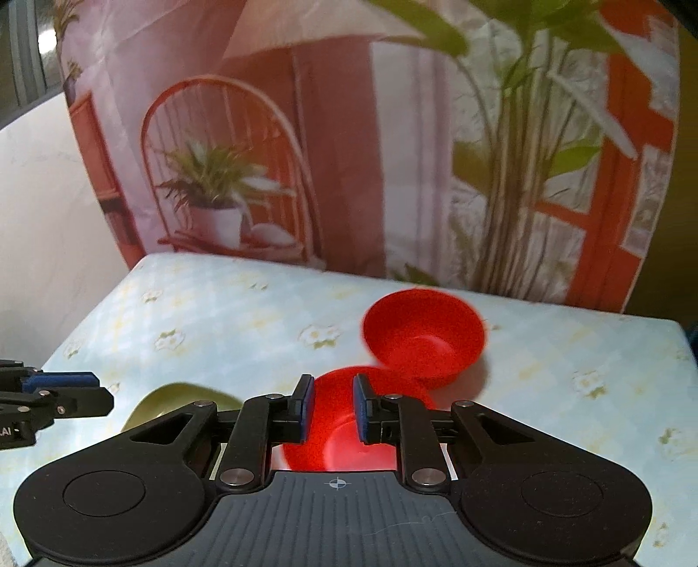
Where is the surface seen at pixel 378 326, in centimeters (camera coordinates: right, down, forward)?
(4.8, 2.2, 33.0)

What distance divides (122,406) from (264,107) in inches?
17.55

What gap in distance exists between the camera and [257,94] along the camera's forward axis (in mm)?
395

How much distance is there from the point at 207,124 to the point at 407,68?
0.34 metres

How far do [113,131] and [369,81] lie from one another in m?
0.61

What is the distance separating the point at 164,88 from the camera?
435 millimetres

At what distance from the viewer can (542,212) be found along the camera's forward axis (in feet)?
1.10

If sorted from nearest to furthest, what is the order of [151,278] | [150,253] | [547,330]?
[547,330] < [151,278] < [150,253]

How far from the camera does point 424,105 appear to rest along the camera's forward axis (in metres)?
0.33

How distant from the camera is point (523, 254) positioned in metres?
0.39

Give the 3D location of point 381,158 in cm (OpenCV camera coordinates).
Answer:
(6.6, -19.5, 39.9)

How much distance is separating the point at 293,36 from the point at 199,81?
0.624 ft

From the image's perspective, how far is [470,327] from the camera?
0.984 feet

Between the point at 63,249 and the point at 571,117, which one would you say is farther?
the point at 63,249

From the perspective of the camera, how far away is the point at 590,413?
0.23m

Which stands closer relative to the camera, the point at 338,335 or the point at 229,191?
the point at 338,335

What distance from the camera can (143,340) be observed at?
40.5 cm
